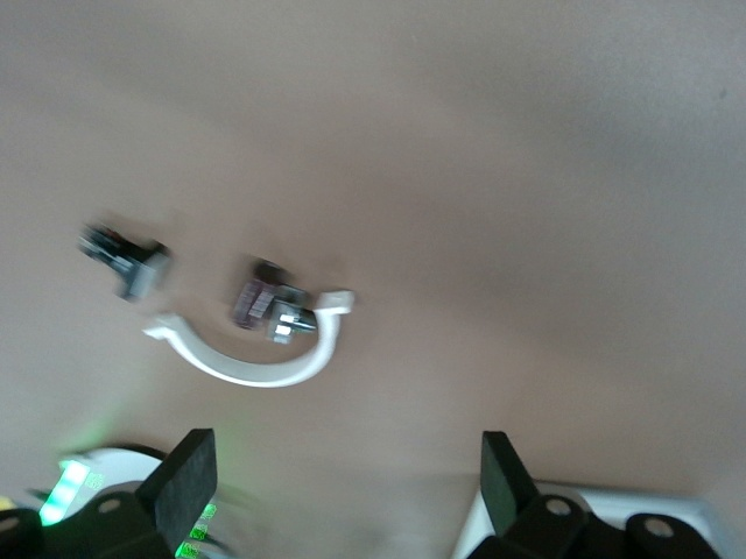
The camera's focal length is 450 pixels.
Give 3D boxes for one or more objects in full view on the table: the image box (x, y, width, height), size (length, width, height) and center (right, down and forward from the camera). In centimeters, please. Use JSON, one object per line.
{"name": "small metal motor", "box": [232, 260, 85, 85], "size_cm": [7.7, 5.7, 2.5], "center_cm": [-9.1, 2.4, 40.7]}
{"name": "white curved plastic part", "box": [143, 291, 211, 97], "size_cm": [20.1, 9.6, 2.5], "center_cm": [-10.9, 6.4, 43.7]}

